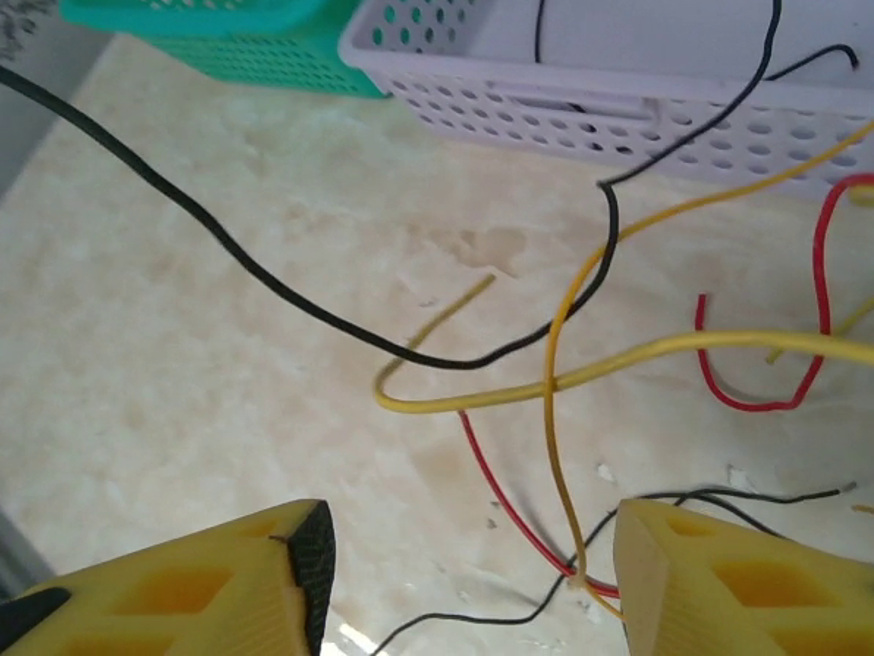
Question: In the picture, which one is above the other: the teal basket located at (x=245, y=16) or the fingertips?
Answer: The teal basket located at (x=245, y=16)

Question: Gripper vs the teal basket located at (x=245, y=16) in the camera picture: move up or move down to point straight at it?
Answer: Up

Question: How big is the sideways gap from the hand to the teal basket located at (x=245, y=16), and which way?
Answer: Left 4.5 in

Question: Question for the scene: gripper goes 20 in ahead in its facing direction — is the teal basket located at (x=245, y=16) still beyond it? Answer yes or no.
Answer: No

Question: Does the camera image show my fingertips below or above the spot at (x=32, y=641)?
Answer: Above

